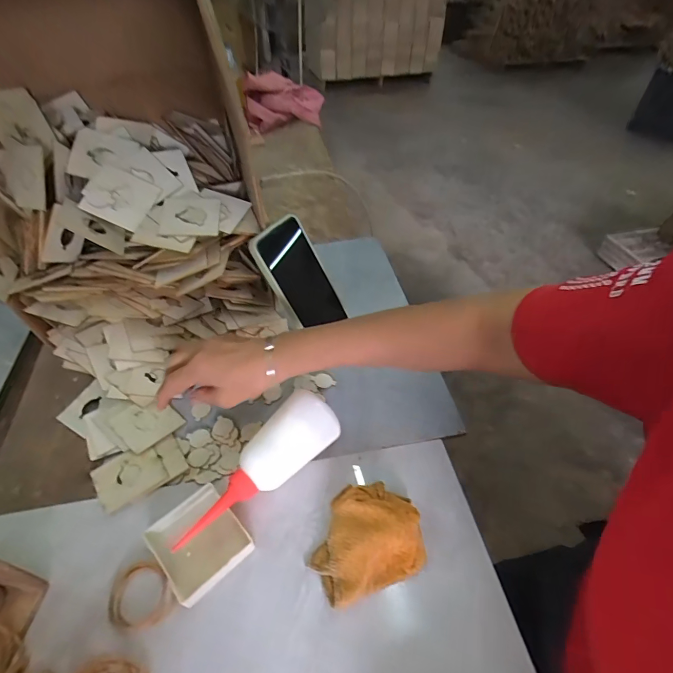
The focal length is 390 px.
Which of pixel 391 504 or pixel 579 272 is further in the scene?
pixel 579 272

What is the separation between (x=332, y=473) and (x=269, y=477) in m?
0.07

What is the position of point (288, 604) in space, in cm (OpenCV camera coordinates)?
(-4.1, 22.7, 33.1)

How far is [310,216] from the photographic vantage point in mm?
785

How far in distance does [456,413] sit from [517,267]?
57.78 inches

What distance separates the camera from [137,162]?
1.461 feet

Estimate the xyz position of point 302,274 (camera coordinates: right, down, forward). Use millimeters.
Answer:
(-44, -81, 509)

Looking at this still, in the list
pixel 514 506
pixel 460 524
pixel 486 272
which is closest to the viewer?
pixel 460 524

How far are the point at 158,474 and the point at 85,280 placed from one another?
231 mm

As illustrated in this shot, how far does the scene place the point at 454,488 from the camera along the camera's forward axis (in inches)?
15.44

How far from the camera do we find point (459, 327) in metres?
0.34

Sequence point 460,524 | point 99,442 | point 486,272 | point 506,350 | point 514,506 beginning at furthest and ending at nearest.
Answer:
point 486,272
point 514,506
point 99,442
point 460,524
point 506,350

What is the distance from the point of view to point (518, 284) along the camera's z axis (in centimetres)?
176.3

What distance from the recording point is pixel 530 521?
1004 millimetres

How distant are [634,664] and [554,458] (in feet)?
3.21

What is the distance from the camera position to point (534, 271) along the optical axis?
5.756ft

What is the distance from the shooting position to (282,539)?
0.36m

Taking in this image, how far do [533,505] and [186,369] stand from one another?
102.5cm

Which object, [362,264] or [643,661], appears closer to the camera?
[643,661]

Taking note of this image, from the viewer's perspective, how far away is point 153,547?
34.5 cm

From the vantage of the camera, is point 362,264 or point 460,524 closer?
point 460,524

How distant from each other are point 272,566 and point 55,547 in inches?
7.88

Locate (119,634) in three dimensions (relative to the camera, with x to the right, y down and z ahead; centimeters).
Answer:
(-17.2, 23.7, 31.0)
